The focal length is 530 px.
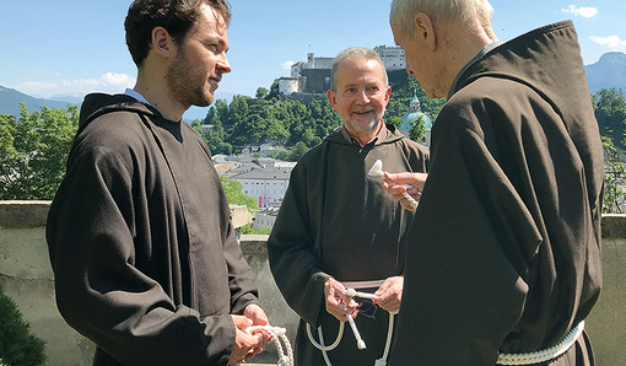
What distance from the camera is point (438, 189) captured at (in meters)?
1.22

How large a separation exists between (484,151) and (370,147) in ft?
5.63

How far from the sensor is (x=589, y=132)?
51.9 inches

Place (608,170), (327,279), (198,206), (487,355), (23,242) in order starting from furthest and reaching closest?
(608,170)
(23,242)
(327,279)
(198,206)
(487,355)

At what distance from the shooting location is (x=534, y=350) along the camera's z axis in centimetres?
134

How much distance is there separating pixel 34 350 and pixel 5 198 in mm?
34142

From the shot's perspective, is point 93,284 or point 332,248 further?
point 332,248

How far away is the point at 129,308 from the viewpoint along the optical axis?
1456 millimetres

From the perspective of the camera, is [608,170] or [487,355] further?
[608,170]

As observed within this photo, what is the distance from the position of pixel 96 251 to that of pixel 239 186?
54.7 m

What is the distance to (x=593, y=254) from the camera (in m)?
1.35

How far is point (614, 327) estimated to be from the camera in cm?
350

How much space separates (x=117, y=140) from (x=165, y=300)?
1.62 feet

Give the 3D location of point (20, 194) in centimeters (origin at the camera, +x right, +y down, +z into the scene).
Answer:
(-1830, 72, 3304)

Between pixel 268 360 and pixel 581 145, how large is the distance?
11.0 ft

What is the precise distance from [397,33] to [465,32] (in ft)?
0.69

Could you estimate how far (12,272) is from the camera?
11.9 ft

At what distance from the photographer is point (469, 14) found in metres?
1.41

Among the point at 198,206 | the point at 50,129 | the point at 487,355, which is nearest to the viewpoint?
the point at 487,355

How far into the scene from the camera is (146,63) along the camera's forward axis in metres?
1.87

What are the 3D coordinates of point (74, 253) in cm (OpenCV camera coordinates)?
(-66, 19, 145)

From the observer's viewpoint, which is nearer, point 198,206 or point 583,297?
point 583,297

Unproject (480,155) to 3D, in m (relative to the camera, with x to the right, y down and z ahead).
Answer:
(0.38, -0.06, 1.17)
